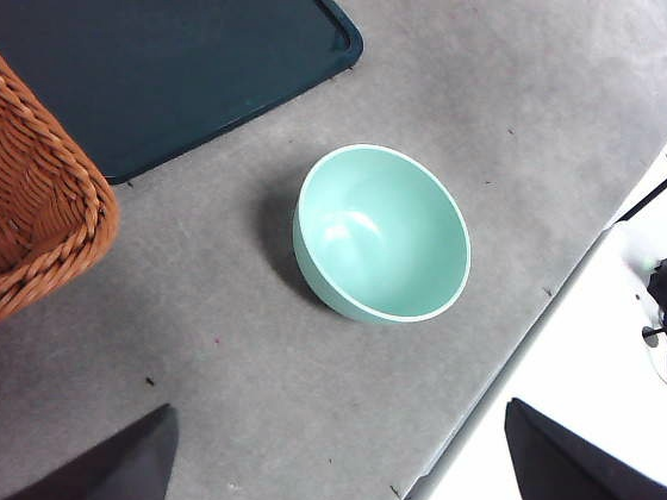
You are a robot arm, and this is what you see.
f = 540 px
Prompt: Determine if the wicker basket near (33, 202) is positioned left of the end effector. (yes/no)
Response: Yes

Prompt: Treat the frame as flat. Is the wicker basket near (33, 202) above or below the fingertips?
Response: Above

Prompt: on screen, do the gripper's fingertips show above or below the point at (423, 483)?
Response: Above

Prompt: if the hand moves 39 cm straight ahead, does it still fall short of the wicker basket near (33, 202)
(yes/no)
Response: No

